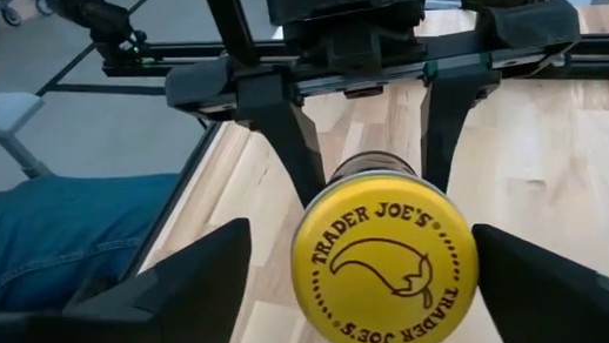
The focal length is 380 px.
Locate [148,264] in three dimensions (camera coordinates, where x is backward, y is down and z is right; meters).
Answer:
(-0.421, 0.101, -0.168)

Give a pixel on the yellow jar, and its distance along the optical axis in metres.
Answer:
(383, 266), 0.093 metres

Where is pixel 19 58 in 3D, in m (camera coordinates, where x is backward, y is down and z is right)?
(-2.720, -0.780, -1.954)

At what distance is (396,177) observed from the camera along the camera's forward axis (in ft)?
0.31

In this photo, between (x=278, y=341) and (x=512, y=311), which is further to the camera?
(x=278, y=341)

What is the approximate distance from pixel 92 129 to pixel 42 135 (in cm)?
28.4

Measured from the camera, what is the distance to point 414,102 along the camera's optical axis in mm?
499

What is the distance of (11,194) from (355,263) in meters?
0.83

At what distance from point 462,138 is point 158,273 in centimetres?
43.2

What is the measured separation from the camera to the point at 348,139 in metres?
0.48

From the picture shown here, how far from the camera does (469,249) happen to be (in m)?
0.09

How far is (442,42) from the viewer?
0.572ft

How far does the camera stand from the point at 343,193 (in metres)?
0.09

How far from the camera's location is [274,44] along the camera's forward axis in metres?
0.63

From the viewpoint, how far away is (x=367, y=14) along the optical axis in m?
0.16

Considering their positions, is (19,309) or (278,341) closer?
(278,341)

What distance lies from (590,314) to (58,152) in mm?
2241

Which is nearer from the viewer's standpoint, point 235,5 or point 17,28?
point 235,5
